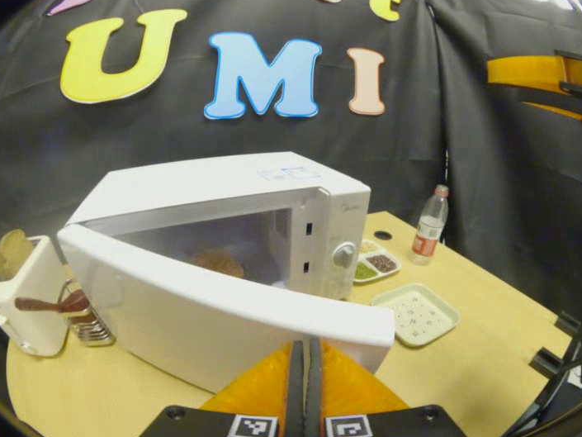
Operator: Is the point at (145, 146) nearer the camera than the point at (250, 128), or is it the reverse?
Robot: Of the point at (145, 146) and the point at (250, 128), the one in front from the camera's view is the point at (145, 146).
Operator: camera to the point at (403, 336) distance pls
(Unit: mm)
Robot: The distance between the lens and the point at (403, 336) is 399 mm.
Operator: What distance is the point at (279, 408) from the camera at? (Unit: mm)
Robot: The point at (279, 408) sits 74 mm from the camera.
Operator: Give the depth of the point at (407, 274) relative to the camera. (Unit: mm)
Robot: Along the camera's viewing axis, the point at (407, 274) is 598 mm out.
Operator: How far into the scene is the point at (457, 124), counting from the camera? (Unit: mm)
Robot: The point at (457, 124) has a depth from the camera of 843 mm.
